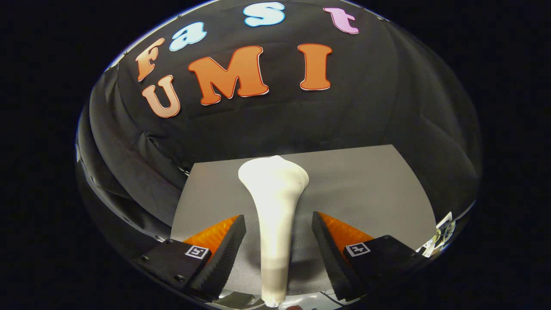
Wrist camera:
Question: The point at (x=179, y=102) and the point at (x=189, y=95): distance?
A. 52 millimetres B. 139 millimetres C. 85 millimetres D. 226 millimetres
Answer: C. 85 millimetres

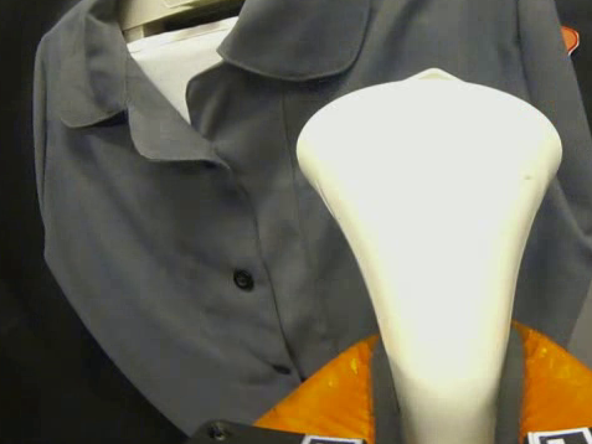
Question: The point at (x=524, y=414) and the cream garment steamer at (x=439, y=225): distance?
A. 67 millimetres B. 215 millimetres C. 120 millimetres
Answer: A. 67 millimetres

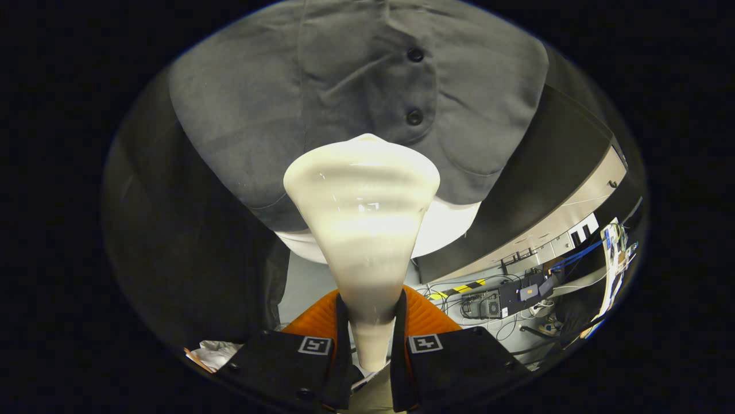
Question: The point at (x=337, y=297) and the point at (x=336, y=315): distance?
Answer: 27 millimetres

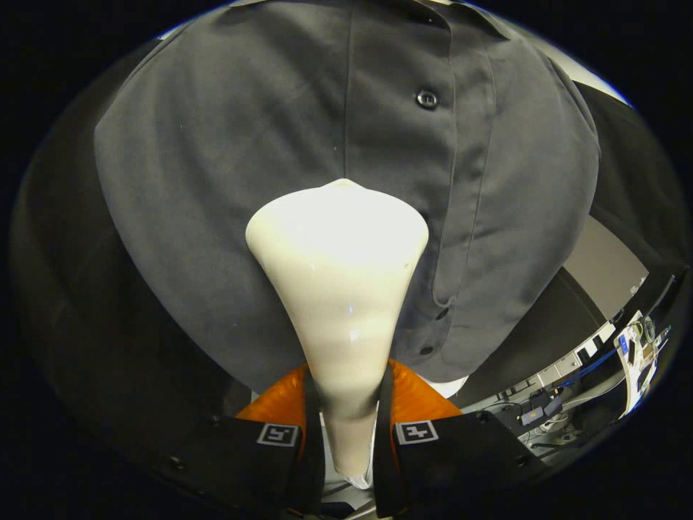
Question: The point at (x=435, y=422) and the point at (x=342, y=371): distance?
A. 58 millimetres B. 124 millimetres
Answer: A. 58 millimetres

